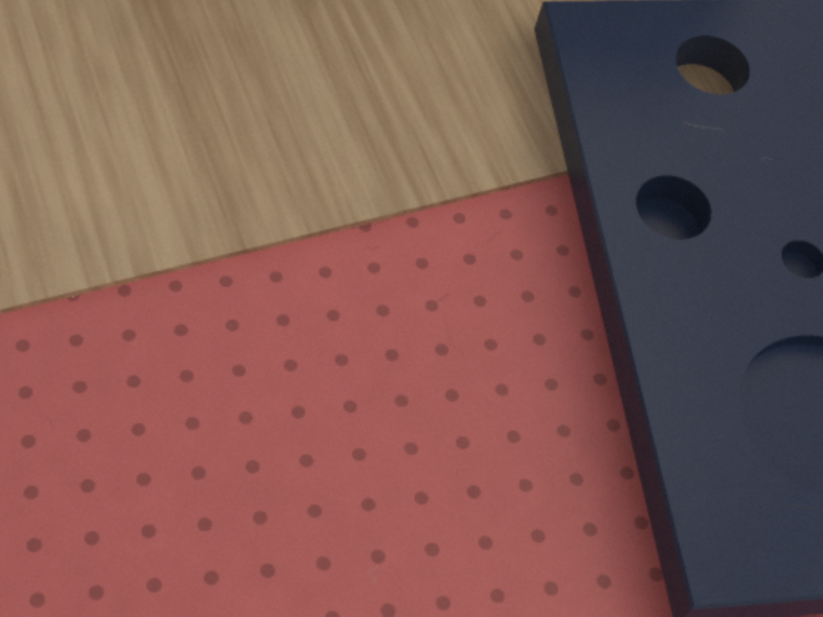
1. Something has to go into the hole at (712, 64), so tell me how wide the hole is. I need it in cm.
1.4 cm
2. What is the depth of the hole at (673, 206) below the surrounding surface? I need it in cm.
0.7 cm
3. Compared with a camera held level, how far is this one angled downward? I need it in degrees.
59°
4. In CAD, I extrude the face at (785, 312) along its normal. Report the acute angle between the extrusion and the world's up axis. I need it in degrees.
0°
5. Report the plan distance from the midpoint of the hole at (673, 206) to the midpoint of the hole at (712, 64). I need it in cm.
3.5 cm
